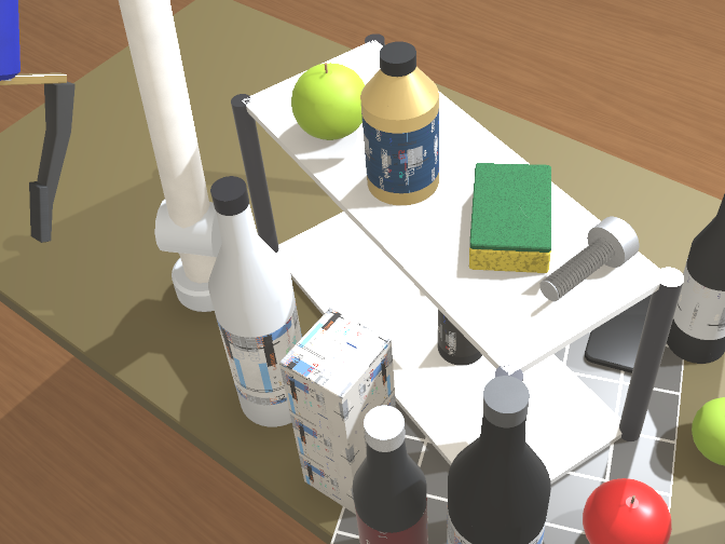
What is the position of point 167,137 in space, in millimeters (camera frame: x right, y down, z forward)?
(-191, -132, 933)

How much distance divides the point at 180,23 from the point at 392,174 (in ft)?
2.599

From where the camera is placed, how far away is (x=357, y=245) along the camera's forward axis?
3.729 feet

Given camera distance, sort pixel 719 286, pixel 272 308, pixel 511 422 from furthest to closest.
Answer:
pixel 719 286
pixel 272 308
pixel 511 422

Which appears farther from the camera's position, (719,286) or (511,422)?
(719,286)

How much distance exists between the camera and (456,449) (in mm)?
944

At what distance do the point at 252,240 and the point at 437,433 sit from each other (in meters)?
0.288

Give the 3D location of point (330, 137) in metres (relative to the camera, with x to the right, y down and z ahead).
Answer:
(-0.030, -0.126, 0.901)

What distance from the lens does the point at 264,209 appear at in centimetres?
107.9

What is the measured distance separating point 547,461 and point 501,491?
0.263 m

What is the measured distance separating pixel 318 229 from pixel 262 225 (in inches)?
3.46

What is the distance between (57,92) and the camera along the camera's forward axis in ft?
2.113

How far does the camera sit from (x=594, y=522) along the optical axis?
2.747 ft

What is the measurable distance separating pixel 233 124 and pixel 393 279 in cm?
37.1

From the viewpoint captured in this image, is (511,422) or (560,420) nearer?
(511,422)

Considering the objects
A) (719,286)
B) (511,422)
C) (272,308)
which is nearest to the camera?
(511,422)

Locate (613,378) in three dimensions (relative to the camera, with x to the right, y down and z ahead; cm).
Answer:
(25.8, 11.0, 99.9)

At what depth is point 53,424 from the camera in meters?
1.974

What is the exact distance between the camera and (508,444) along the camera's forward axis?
65.2cm

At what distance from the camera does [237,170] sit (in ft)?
4.111

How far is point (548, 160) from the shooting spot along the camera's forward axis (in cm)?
122.6

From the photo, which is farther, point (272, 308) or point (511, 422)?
point (272, 308)

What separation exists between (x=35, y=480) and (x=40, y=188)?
1.388 meters
